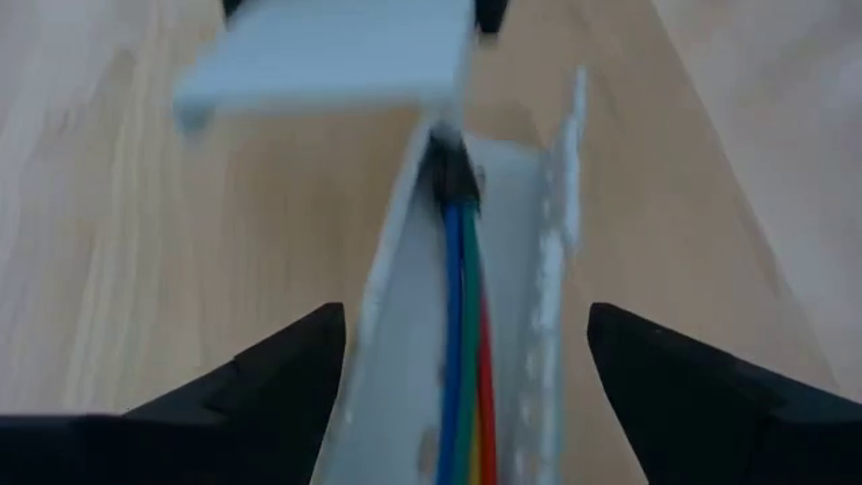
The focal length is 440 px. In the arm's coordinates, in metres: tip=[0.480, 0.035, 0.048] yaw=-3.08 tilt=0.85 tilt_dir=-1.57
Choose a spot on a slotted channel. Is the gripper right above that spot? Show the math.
Slotted channel: at (403, 291)
Where the gripper would land: (459, 358)
Error right in the image ≈ -0.019 m
Error up in the image ≈ 0.022 m
Image right, in the arm's axes = (cos(yaw), sin(yaw)) = (cos(-3.08), sin(-3.08)) = (-0.998, -0.062)
Image up, in the arm's axes = (-sin(yaw), cos(yaw)) = (0.062, -0.998)
Move = error right · image right + error up · image up = -0.019 · (-0.998, -0.062) + 0.022 · (0.062, -0.998) = (0.020, -0.021) m
Target = tip + move = (0.480, 0.035) + (0.020, -0.021) = (0.500, 0.014) m
Distance to move = √(0.020² + (-0.021)²) = 0.029 m
Lined up (within 0.02 m)? 0.029 ≥ 0.02, so no
